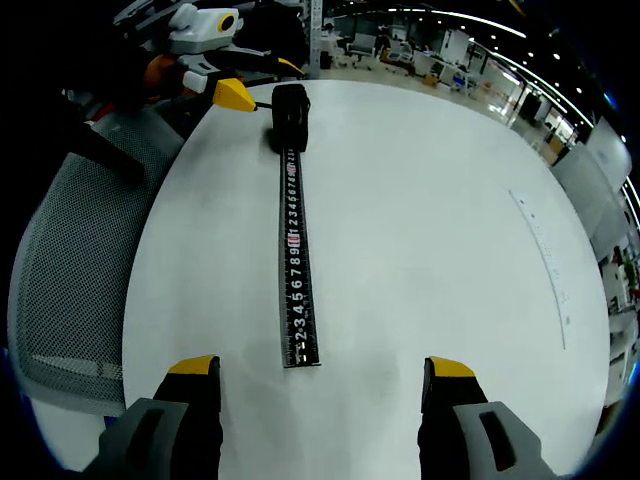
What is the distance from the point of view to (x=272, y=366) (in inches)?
5.60

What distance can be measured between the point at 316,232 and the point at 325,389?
13.4 centimetres

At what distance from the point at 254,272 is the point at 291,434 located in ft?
0.46

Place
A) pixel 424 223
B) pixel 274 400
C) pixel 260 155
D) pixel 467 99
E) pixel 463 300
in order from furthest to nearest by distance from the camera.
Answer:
pixel 467 99, pixel 260 155, pixel 424 223, pixel 463 300, pixel 274 400

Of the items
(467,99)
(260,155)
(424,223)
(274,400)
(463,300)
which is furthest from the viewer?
(467,99)

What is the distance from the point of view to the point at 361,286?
0.17 meters

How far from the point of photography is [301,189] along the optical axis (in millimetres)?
210

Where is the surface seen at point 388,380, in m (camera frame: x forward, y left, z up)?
(0.140, -0.051, -0.099)

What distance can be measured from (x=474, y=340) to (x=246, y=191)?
0.914ft

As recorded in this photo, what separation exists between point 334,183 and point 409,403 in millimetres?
225

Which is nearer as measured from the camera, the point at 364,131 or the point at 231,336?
the point at 231,336

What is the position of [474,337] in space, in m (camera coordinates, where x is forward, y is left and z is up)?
(0.153, -0.144, -0.079)

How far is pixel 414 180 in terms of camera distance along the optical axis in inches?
9.06

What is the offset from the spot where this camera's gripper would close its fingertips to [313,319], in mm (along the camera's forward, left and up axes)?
(28, 11, 13)

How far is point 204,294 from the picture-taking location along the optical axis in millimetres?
163

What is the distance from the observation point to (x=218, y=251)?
0.18 metres

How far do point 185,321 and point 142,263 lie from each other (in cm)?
9.4

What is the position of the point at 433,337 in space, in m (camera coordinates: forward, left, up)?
(0.154, -0.095, -0.071)

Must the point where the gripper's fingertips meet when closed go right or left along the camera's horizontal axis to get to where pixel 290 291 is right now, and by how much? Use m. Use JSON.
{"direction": "left", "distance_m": 0.029}

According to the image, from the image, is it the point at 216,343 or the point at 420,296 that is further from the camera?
the point at 420,296

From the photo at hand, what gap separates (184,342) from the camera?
0.471ft

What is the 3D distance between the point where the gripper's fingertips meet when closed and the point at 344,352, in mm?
30

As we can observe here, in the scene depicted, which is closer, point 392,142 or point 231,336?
point 231,336

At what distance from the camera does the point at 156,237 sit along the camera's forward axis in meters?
0.18

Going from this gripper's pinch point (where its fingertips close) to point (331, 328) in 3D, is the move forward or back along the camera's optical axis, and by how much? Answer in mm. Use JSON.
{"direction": "forward", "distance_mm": 32}

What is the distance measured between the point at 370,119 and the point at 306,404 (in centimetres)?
38.0

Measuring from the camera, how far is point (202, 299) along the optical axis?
16.1 cm
